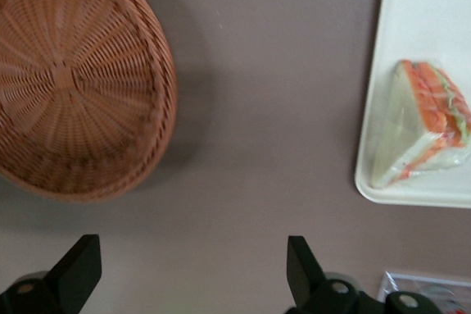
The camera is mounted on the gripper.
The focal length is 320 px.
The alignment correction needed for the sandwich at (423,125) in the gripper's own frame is 0.181 metres right and 0.046 metres up.
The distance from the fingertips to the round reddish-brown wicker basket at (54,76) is 0.315 metres.
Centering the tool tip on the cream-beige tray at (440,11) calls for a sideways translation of 0.233 metres right.
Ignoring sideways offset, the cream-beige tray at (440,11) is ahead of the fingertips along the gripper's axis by 0.178 metres.
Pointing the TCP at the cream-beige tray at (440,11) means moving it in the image up.
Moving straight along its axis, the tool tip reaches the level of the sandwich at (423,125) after 0.106 metres.
